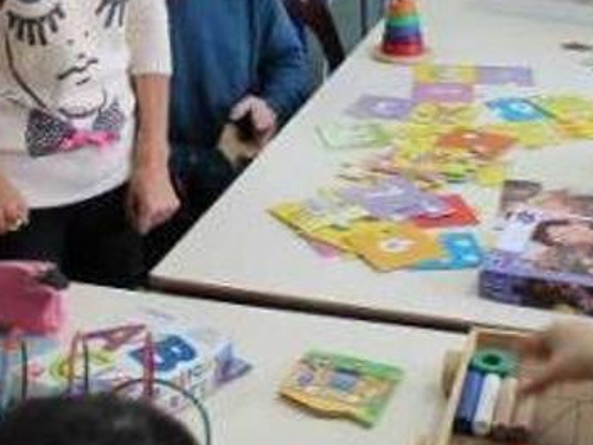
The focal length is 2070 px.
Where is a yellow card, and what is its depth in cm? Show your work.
Position in the image: (395, 246)
Edge pixels: (349, 243), (443, 250)
Apparent span = sqrt((443 - 349)^2 + (250 - 243)^2) = 94 px
Actual span ≈ 14.0 cm
Depth = focal length * actual span / apparent span = 2070 * 14.0 / 94 = 308.3 cm
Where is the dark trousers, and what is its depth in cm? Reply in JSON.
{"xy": [69, 240], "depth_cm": 314.6}
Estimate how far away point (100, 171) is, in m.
3.056
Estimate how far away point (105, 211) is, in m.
3.119
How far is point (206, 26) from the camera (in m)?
3.669
